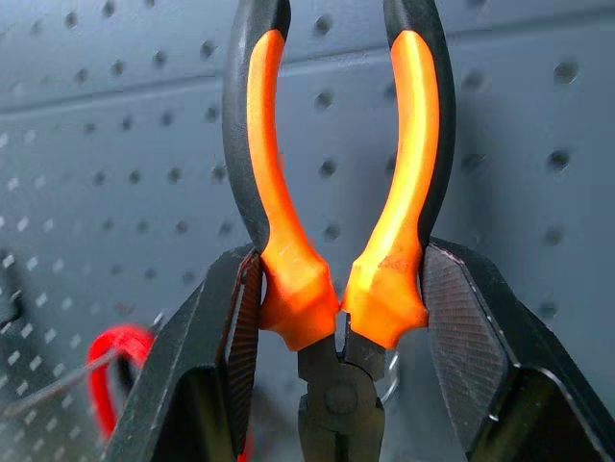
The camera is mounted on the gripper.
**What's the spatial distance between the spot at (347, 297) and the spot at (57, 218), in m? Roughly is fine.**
0.20 metres

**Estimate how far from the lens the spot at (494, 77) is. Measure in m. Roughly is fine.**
0.12 metres

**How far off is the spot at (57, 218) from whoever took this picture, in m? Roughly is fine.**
0.22 metres

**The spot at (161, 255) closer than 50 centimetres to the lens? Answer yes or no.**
yes

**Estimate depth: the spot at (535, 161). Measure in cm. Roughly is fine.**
13 centimetres

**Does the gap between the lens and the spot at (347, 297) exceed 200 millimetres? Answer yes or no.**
no

